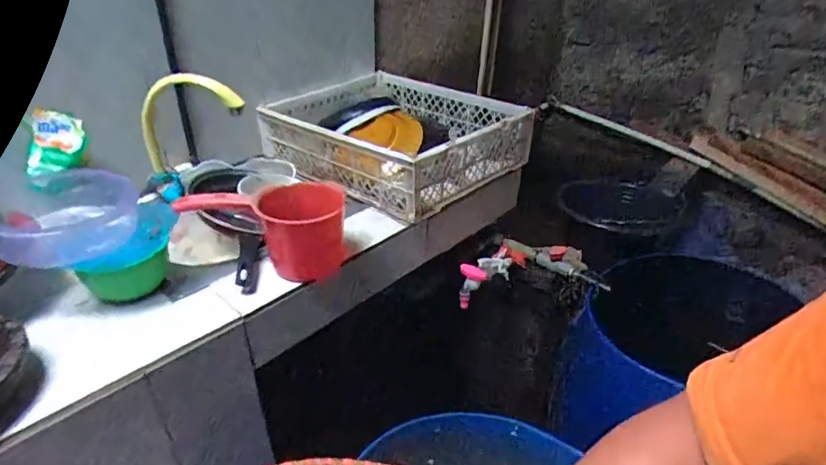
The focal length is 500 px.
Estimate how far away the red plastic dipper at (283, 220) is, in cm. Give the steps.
Opposite edges: (172, 209), (344, 209)
Real size ≈ 27.3 cm
Size in the image = 344 - 172 = 172 px
Distance = focal length * real size / size in the image = 500 * 27.3 / 172 = 79.4 cm
